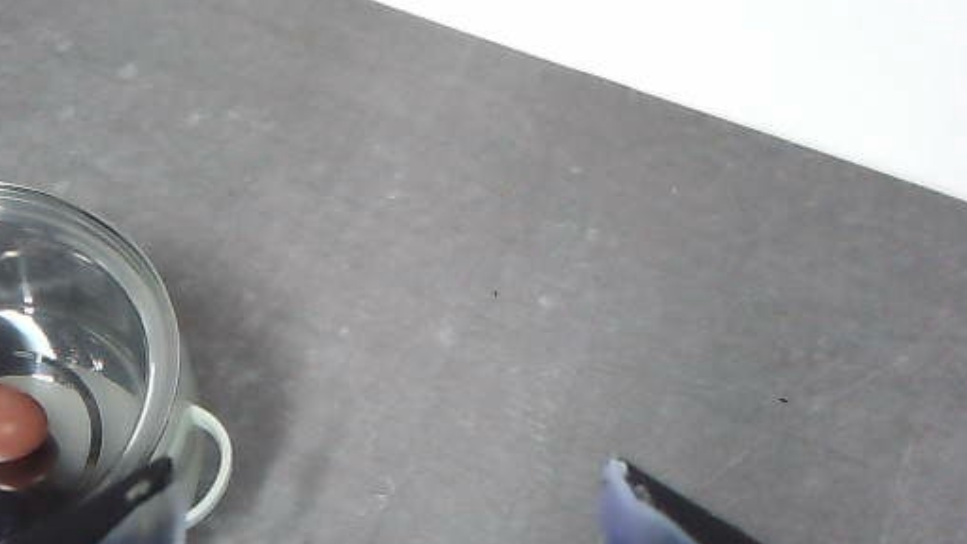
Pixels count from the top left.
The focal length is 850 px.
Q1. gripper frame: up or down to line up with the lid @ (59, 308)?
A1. Down.

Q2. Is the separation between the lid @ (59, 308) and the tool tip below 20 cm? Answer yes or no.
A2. No.

